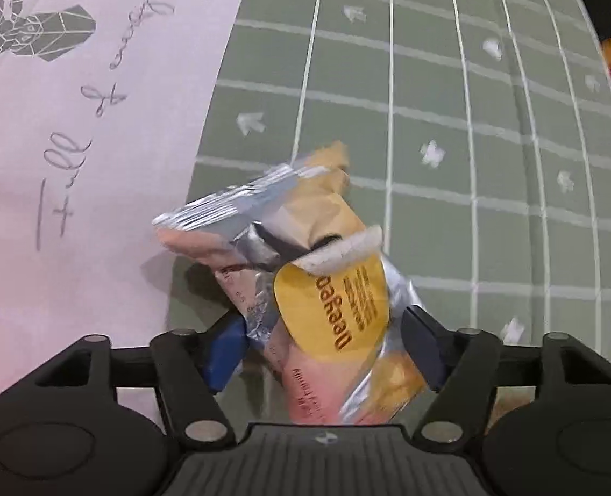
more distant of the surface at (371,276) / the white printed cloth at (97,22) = the white printed cloth at (97,22)
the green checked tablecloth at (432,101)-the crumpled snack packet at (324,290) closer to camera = the crumpled snack packet
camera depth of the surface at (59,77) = 0.186 meters
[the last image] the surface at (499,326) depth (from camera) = 0.189 meters
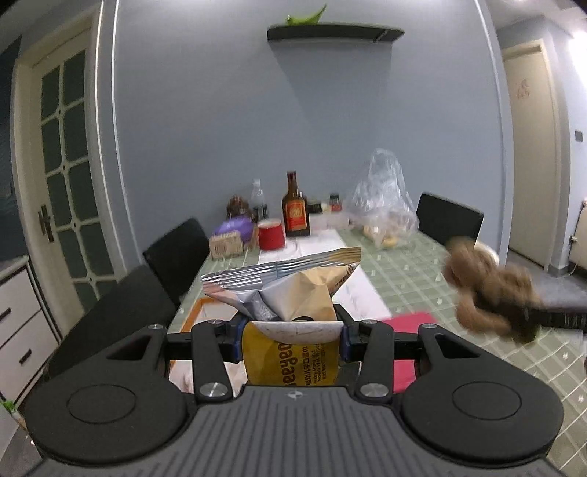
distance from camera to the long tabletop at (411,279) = 0.641 meters
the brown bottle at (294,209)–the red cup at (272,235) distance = 0.157 meters
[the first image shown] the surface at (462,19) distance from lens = 0.236 meters
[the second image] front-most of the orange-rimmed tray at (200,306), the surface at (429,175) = the orange-rimmed tray at (200,306)
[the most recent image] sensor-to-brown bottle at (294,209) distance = 1.020 meters
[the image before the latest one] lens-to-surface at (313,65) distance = 0.209 meters
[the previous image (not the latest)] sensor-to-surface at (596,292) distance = 0.202 meters
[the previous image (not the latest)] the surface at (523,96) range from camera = 0.227 meters
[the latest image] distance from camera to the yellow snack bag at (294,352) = 0.109 meters
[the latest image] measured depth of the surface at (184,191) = 1.146 meters
